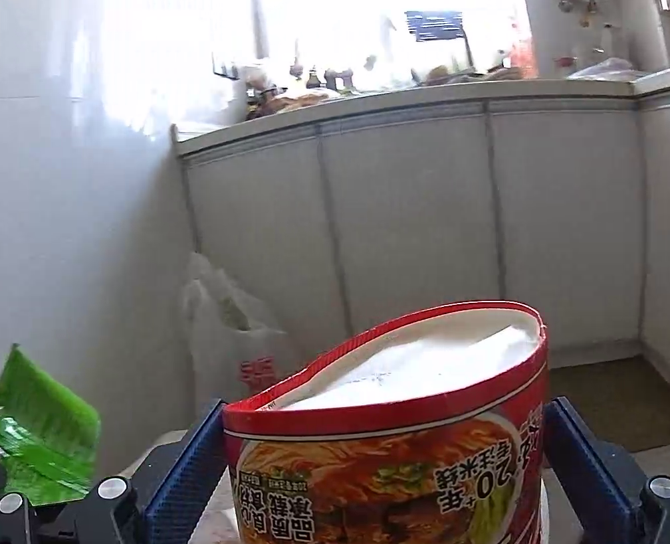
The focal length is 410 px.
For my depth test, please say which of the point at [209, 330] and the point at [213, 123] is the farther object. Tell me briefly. The point at [213, 123], I'd say.
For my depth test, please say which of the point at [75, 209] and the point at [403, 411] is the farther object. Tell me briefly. The point at [75, 209], I'd say.
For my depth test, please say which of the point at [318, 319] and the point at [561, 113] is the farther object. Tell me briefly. The point at [318, 319], I'd say.
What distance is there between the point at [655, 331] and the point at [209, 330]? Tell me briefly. Roughly 111.7 cm.
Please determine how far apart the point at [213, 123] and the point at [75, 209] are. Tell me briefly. ~65.2 cm
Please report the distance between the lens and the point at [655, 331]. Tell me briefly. Roughly 80.2 cm.
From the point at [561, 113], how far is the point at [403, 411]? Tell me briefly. I'd say 99.6 cm.
